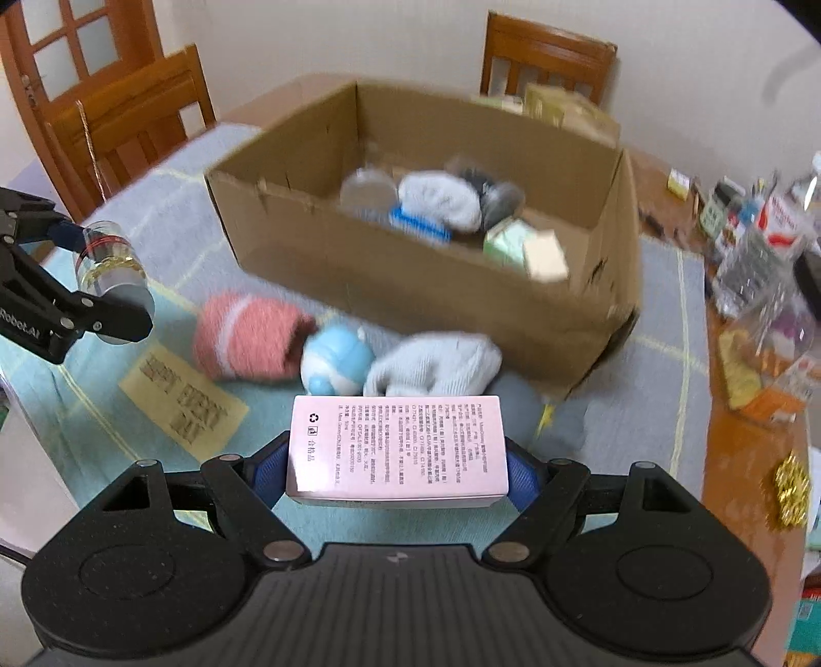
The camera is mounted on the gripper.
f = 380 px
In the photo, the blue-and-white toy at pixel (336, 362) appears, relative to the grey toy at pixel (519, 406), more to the left.
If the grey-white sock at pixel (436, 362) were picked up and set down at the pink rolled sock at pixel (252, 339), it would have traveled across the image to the left.
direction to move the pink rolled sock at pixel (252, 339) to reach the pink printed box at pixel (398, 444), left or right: right
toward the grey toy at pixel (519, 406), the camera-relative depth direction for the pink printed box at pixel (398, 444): farther
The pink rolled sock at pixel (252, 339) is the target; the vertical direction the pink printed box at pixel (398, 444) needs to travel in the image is up.
